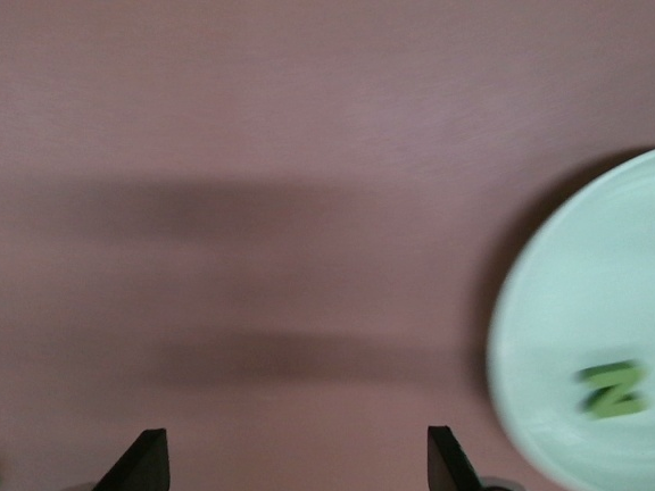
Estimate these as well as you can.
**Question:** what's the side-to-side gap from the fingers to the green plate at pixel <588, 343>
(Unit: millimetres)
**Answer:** 158 millimetres right

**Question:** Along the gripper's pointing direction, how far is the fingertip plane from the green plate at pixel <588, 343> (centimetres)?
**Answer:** ~8.0 centimetres

